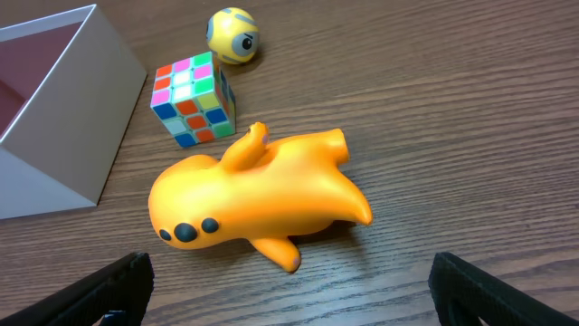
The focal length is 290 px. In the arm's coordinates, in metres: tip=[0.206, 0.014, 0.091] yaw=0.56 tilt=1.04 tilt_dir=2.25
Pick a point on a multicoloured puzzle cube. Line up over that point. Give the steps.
Multicoloured puzzle cube: at (194, 98)
Where the gripper would land: (320, 313)
Offset right in the image ≈ -0.089 m
Offset up in the image ≈ 0.153 m
Image right, in the arm's axes = (cos(yaw), sin(yaw)) = (cos(0.56), sin(0.56)) = (0.847, 0.531)
Image up, in the arm's axes = (-sin(yaw), cos(yaw)) = (-0.531, 0.847)
Move = offset right · image right + offset up · image up = -0.089 · (0.847, 0.531) + 0.153 · (-0.531, 0.847) = (-0.157, 0.082) m
New position = tip + move = (0.206, 0.014) + (-0.157, 0.082) = (0.049, 0.096) m
Length of the move = √((-0.157)² + 0.082²) = 0.177 m
Lined up before the move (within 0.02 m)? 0.177 ≥ 0.02, so no
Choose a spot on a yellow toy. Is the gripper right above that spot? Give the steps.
Yellow toy: at (270, 194)
Where the gripper would land: (320, 313)
Offset right in the image ≈ -0.021 m
Offset up in the image ≈ 0.057 m
Image right, in the arm's axes = (cos(yaw), sin(yaw)) = (cos(0.56), sin(0.56)) = (0.847, 0.531)
Image up, in the arm's axes = (-sin(yaw), cos(yaw)) = (-0.531, 0.847)
Move = offset right · image right + offset up · image up = -0.021 · (0.847, 0.531) + 0.057 · (-0.531, 0.847) = (-0.048, 0.037) m
New position = tip + move = (0.206, 0.014) + (-0.048, 0.037) = (0.158, 0.051) m
Length of the move = √((-0.048)² + 0.037²) = 0.061 m
Lined up (within 0.02 m)? 0.061 ≥ 0.02, so no
